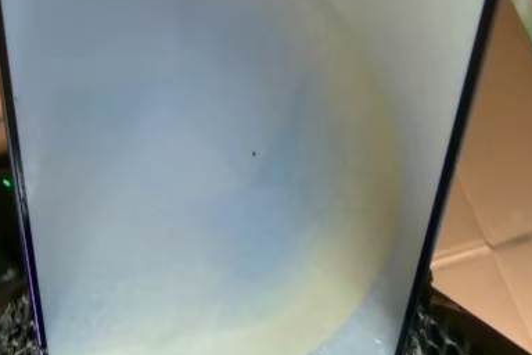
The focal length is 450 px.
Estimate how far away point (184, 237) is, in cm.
8.1
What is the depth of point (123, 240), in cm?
8.1
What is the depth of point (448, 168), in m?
0.078
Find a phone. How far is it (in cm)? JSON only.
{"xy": [243, 33], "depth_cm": 6.9}
